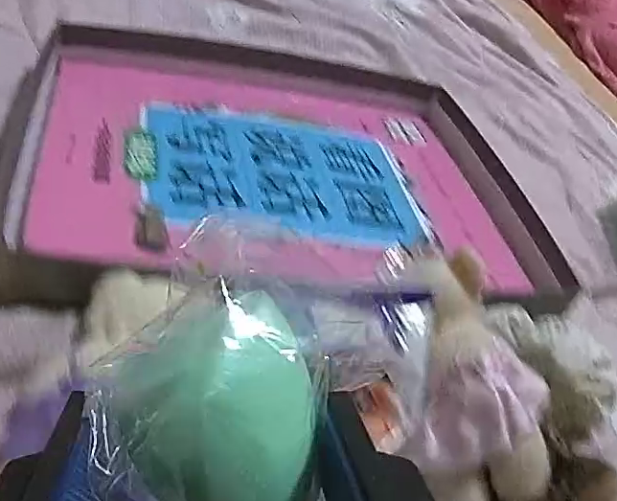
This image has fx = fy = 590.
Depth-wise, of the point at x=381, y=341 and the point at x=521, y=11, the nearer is the point at x=381, y=341.
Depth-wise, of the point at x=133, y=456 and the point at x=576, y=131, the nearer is the point at x=133, y=456.
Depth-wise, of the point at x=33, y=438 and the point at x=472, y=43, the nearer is the point at x=33, y=438.
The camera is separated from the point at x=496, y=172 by three hundred ninety-four millimetres.
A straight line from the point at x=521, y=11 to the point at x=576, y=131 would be four hundred forty millimetres long.
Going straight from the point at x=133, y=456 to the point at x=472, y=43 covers six hundred fifty millimetres.
